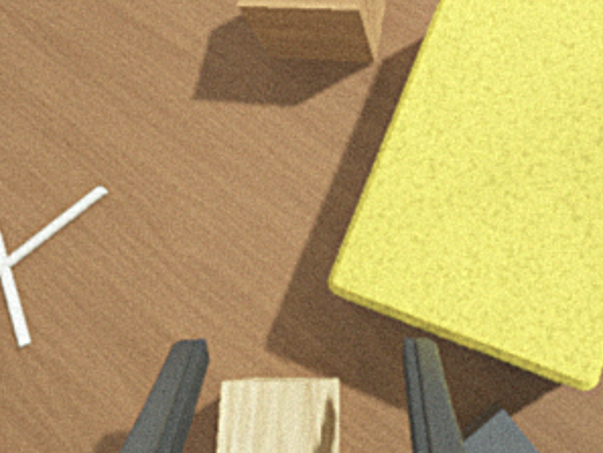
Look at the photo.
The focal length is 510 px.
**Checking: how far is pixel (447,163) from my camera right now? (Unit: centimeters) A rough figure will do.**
About 13 cm.

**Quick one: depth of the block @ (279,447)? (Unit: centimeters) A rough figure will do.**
About 13 cm.

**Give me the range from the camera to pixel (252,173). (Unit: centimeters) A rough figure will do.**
About 17 cm.

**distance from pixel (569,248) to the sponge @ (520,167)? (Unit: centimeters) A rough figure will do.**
About 2 cm.

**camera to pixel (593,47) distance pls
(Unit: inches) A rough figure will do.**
About 5 in.

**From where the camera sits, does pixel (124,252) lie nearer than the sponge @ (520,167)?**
No.

